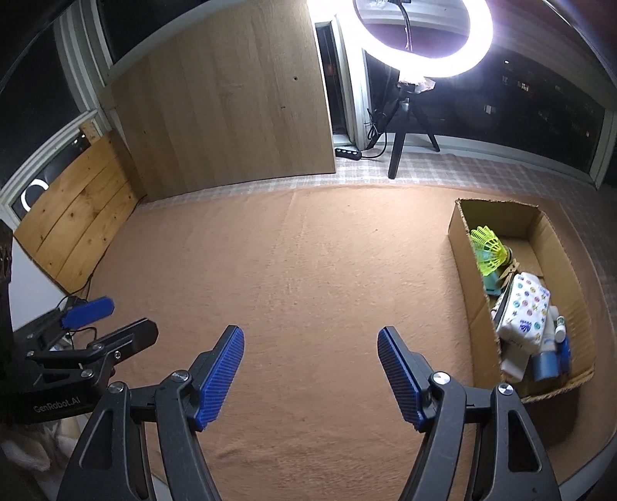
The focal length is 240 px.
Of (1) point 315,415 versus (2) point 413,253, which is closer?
(1) point 315,415

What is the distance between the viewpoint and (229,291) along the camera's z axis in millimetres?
350

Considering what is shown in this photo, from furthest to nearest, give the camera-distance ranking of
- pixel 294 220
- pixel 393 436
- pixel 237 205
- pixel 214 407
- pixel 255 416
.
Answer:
pixel 237 205, pixel 294 220, pixel 255 416, pixel 393 436, pixel 214 407

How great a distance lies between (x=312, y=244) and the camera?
37.4 cm

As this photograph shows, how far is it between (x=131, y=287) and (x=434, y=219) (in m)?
0.604

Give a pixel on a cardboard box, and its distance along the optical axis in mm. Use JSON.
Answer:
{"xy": [465, 251], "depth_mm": 267}

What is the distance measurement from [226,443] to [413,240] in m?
0.387

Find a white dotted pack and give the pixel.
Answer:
[523,312]

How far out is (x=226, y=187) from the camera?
53.6cm

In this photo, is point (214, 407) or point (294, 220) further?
point (294, 220)

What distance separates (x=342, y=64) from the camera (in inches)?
14.58

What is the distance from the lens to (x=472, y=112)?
0.420 meters

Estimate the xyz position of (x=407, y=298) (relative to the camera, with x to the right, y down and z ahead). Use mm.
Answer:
(128, 41, 291)

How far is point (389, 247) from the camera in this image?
0.344 metres

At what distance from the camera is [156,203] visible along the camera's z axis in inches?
22.92

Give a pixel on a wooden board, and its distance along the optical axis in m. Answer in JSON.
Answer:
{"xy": [231, 116], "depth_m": 0.417}

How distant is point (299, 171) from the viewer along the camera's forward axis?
0.499 m

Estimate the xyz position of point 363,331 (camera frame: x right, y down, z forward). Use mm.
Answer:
(65, 79, 278)

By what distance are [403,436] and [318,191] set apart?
427 mm

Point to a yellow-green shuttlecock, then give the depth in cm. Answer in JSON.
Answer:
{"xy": [487, 247], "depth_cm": 25.5}

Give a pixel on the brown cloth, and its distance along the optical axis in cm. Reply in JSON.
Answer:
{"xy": [309, 270], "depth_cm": 34.6}

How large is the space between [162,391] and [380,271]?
30.3 cm

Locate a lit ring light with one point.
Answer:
[424,42]
